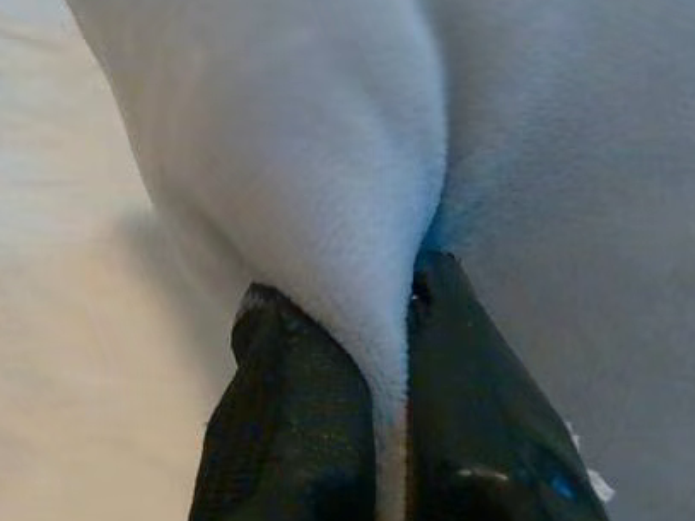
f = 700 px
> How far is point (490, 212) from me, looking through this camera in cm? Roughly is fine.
10 centimetres
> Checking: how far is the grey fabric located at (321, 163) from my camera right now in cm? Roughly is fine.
8 centimetres
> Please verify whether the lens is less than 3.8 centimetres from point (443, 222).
no
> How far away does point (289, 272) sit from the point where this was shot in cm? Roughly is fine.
8 centimetres
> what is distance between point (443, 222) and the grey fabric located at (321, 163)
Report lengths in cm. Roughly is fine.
2 centimetres
